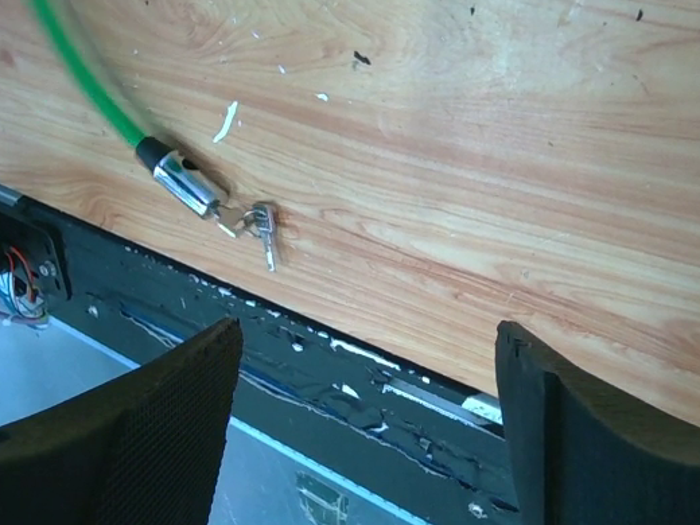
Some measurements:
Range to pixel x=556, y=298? approximately 25.4 centimetres
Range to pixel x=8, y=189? approximately 50.8 centimetres
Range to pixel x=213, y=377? approximately 12.5 centimetres
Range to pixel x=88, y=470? approximately 7.5 centimetres
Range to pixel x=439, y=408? approximately 32.8 centimetres
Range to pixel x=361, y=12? approximately 24.8 centimetres
